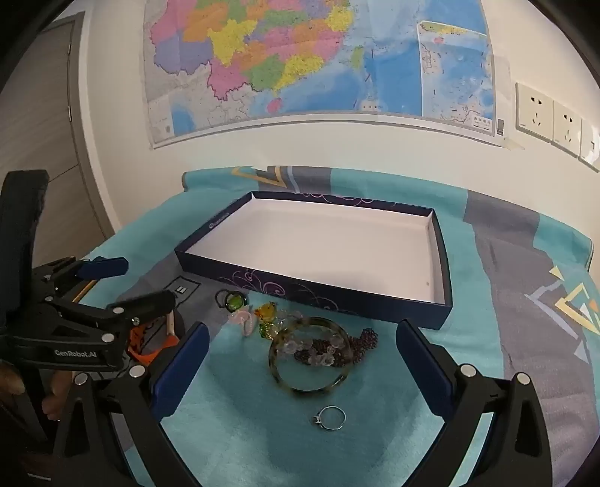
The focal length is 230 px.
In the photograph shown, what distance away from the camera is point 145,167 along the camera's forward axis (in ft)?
2.230

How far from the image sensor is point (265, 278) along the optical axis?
20.9 cm

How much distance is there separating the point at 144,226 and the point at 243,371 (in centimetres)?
40.4

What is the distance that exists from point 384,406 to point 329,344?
0.205 ft

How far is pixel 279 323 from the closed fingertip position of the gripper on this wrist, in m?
0.068

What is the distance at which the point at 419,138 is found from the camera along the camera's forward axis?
0.314 m

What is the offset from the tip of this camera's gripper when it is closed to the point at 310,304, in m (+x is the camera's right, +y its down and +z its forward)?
(0.007, 0.005, 0.078)

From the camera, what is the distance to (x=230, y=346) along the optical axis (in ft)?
0.590

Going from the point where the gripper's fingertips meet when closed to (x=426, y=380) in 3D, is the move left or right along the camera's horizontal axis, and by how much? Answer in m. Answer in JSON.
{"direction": "right", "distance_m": 0.050}

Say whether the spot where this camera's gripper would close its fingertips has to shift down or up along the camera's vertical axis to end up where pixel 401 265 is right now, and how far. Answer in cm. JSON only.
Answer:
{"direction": "up", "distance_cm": 3.0}

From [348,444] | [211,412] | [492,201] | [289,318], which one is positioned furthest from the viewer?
[492,201]

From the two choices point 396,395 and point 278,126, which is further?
point 278,126

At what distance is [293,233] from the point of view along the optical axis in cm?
31.0

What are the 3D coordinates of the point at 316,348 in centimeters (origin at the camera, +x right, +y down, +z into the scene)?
(1.1, 6.6, 16.0)

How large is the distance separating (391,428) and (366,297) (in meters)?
0.103

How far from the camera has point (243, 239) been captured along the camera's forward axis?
1.022 ft

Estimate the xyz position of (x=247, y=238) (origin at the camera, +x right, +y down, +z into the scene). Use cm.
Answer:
(-7.5, -2.9, 31.3)

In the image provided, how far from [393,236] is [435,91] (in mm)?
264

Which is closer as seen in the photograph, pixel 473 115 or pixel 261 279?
pixel 261 279

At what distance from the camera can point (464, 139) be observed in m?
0.274

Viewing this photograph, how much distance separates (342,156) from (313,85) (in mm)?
150

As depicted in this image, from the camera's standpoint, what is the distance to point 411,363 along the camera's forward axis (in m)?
0.089

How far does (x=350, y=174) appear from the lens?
0.395 metres

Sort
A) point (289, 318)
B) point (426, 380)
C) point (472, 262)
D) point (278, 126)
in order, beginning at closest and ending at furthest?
point (426, 380) < point (289, 318) < point (472, 262) < point (278, 126)

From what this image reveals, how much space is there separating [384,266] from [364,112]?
0.277 metres

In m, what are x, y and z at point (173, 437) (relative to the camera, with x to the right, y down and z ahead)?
(-0.093, 0.130, 0.110)

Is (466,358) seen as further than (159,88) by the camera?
No
